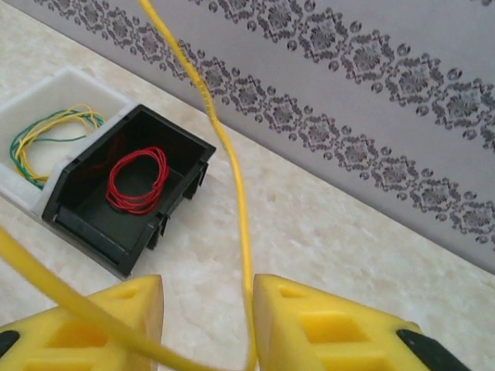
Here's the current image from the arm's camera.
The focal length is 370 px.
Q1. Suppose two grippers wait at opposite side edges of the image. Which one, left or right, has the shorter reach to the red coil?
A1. left

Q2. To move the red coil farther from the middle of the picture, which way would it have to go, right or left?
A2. left

